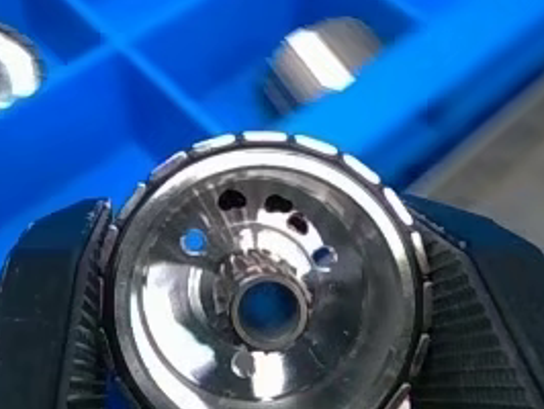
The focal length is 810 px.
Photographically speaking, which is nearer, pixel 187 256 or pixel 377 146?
pixel 187 256

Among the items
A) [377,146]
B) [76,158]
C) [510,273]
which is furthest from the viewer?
[76,158]

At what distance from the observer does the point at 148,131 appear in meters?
0.195

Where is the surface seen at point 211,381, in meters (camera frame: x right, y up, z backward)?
(-0.007, -0.019, -0.089)

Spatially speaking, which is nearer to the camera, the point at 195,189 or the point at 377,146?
the point at 195,189

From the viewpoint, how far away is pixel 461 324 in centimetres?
8.2

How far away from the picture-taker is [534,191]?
211mm

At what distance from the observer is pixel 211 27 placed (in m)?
0.199

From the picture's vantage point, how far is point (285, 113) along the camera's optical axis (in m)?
0.202

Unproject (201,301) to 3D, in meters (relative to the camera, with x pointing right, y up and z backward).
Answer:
(-0.008, -0.011, -0.090)

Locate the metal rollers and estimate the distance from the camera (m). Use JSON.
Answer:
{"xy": [266, 297], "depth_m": 0.088}

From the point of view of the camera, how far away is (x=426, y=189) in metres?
0.206

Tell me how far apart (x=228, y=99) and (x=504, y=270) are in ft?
0.461

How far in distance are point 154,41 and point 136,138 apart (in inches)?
1.01

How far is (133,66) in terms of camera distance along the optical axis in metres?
0.182

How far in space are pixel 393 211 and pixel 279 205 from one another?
0.013 metres

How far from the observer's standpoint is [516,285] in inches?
3.13
